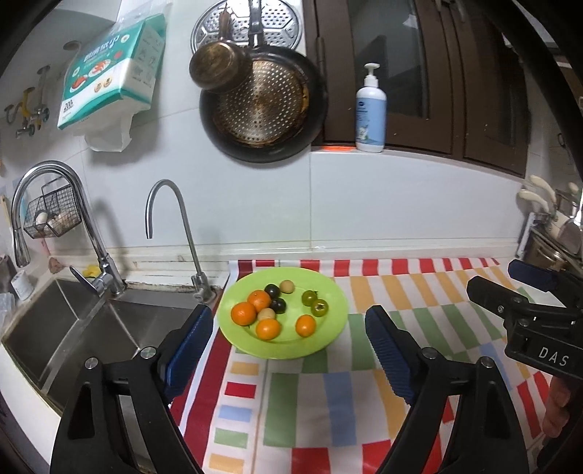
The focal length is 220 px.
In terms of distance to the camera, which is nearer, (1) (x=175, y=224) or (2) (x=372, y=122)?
(2) (x=372, y=122)

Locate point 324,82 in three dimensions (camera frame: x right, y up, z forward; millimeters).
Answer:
(61, 283, 305)

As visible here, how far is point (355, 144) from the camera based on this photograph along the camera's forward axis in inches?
16.10

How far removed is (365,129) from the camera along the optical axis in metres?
0.366

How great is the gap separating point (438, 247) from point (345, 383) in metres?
0.397

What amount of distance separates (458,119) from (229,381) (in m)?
0.721

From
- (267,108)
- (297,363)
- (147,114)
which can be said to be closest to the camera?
(297,363)

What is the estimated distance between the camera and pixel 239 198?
43.1cm

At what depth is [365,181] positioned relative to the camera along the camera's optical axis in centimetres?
40.6

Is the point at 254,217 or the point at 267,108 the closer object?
the point at 267,108

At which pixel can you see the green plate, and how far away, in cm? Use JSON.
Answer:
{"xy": [335, 291], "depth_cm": 39.2}

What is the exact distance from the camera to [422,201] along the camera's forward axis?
1.372 ft

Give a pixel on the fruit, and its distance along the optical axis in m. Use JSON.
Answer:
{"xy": [269, 313], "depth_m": 0.343}

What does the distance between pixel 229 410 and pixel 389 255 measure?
0.433 metres

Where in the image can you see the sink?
(91, 328)

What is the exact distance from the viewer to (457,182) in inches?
15.29

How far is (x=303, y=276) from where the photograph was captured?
0.440 metres

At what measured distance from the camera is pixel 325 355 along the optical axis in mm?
296

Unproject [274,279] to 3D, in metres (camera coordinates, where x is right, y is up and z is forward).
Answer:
(-0.028, -0.063, 0.439)

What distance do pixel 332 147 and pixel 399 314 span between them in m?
0.348
